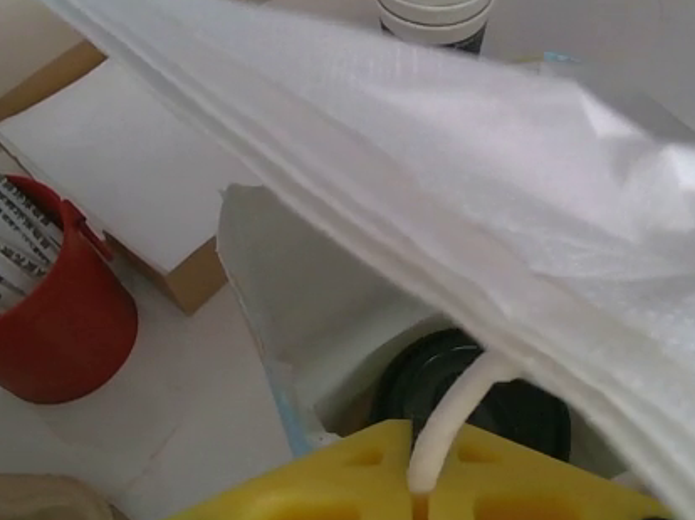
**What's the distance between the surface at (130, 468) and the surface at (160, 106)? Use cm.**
25.0 cm

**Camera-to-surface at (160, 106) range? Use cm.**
49.4 cm

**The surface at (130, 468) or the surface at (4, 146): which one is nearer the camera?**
the surface at (130, 468)

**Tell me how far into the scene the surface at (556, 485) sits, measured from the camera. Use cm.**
7.1 cm

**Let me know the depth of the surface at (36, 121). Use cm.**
48.9 cm

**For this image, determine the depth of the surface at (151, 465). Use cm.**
41.4 cm

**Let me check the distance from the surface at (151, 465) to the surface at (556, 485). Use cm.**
38.2 cm

